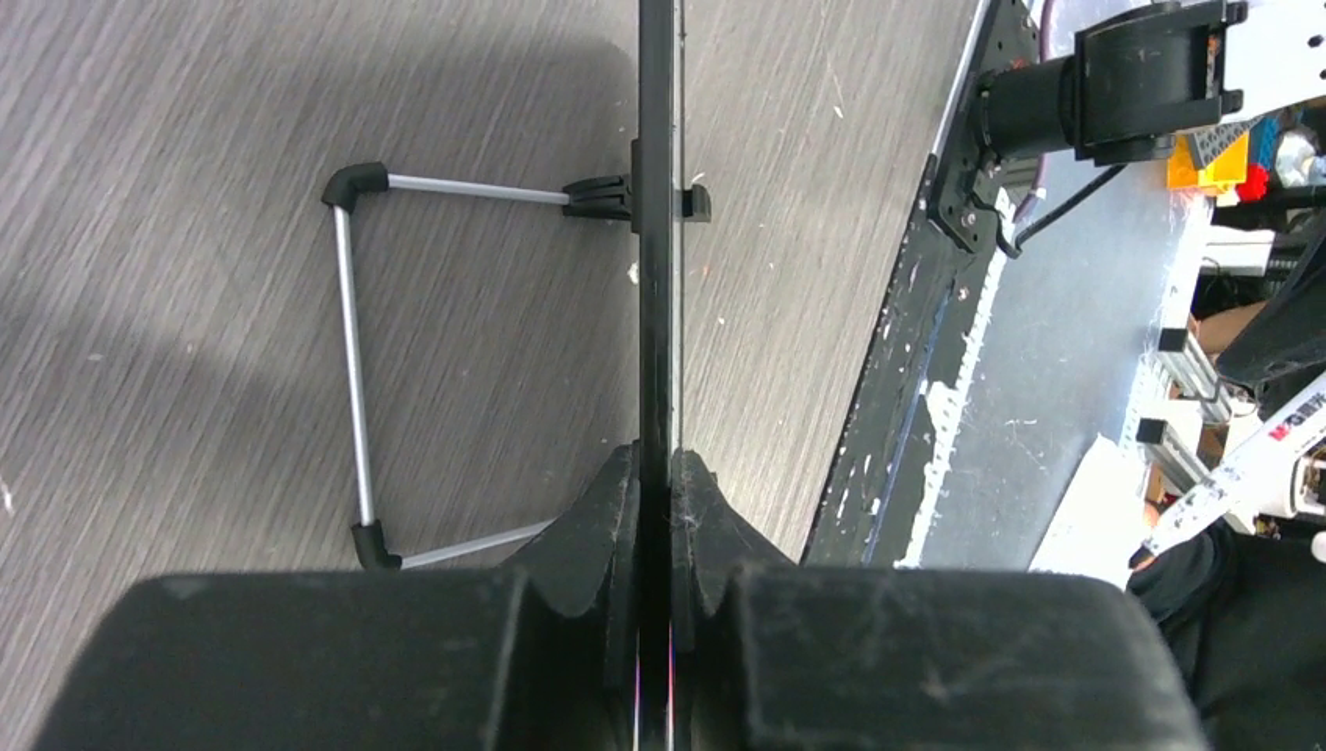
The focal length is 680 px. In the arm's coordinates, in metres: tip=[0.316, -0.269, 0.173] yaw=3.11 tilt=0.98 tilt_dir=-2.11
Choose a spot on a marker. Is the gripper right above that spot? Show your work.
Marker: pixel (1290, 431)
Spot straight below the gripper: (428, 404)
Offset right in the image ≈ 0.136 m
Offset up in the image ≈ 0.004 m
Image right, in the arm's axes = (cos(yaw), sin(yaw)) = (cos(3.11), sin(3.11)) = (-1.000, 0.032)
Image up, in the arm's axes = (-sin(yaw), cos(yaw)) = (-0.032, -1.000)
Move = offset right · image right + offset up · image up = 0.136 · (-1.000, 0.032) + 0.004 · (-0.032, -1.000) = (-0.136, 0.000) m
Target = tip + move = (0.316, -0.269) + (-0.136, 0.000) = (0.180, -0.269) m
Distance to move = √((-0.136)² + 0.000²) = 0.136 m
Lined up (within 0.02 m)? 0.136 ≥ 0.02, so no
